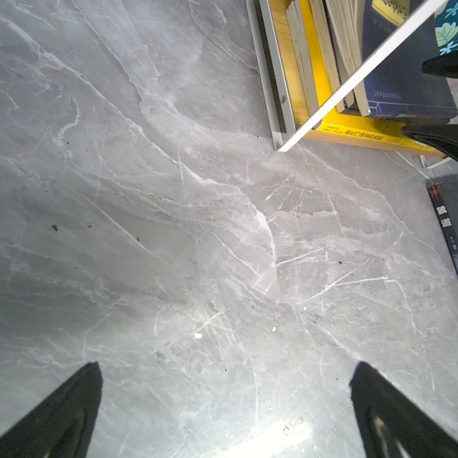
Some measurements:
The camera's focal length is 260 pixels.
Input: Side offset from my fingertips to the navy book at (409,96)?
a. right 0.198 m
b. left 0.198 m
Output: a.
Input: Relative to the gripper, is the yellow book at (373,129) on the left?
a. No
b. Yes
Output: a.
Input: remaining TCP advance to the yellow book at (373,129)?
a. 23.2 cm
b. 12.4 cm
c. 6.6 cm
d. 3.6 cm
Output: a.
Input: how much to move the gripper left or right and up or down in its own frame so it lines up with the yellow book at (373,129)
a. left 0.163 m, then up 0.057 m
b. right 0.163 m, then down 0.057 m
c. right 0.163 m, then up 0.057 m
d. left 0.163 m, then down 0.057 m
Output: c.
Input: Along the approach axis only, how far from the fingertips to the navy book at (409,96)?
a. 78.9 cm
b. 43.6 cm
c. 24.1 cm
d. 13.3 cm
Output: c.
